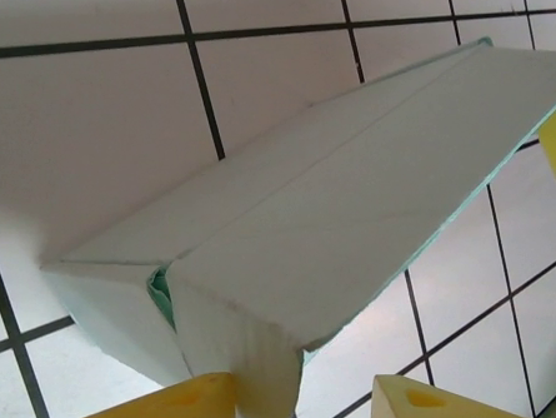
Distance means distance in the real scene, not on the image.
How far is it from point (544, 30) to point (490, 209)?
17.3 centimetres

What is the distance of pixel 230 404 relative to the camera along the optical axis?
0.085 meters

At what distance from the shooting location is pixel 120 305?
0.133 meters

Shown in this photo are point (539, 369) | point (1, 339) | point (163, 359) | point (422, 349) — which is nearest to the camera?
point (163, 359)

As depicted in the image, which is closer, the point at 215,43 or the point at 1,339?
the point at 1,339

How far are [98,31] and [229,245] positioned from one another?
13.5 centimetres

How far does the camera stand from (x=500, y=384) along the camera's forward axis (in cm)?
33.9

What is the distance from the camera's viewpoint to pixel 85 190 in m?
0.194

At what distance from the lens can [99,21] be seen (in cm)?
20.0

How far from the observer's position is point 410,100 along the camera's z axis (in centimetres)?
15.5

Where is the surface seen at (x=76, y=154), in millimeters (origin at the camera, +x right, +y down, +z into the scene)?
(-77, -21, 193)

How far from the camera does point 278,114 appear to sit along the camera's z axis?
24.6cm

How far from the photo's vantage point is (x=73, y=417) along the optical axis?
186 mm

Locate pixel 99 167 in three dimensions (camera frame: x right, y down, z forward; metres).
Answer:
(-0.070, -0.016, 0.197)

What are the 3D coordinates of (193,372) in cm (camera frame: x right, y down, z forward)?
(-2.0, 3.8, 11.6)

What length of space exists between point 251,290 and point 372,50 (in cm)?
23.1

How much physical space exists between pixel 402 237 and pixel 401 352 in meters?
0.217

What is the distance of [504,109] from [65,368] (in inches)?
6.83

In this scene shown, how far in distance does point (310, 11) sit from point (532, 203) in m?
0.235

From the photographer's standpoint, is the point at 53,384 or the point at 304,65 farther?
the point at 304,65

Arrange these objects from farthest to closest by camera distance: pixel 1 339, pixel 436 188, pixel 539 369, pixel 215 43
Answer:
pixel 539 369
pixel 215 43
pixel 1 339
pixel 436 188

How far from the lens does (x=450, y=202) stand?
9.6cm

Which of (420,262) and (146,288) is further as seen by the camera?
(420,262)
